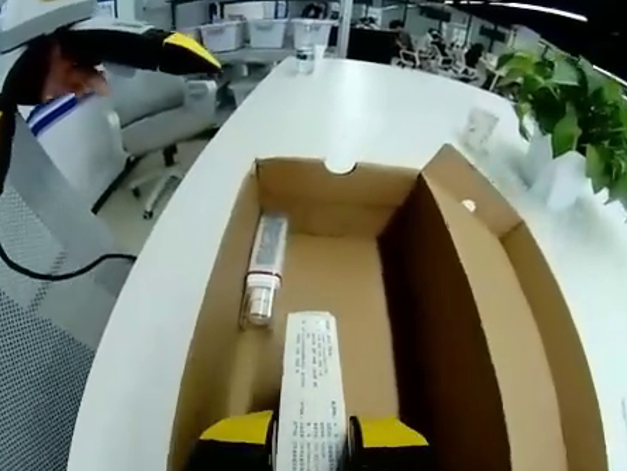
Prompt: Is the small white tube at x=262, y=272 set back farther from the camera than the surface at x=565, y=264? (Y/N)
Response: N.

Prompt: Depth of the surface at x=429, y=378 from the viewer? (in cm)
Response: 18.3 centimeters.

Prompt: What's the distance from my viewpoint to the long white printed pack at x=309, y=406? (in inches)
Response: 4.2 inches.

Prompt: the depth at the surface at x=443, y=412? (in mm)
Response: 154 millimeters.

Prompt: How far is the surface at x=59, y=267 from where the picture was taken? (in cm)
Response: 19.0 centimeters.

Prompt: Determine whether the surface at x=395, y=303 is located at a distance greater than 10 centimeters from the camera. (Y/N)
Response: Y.

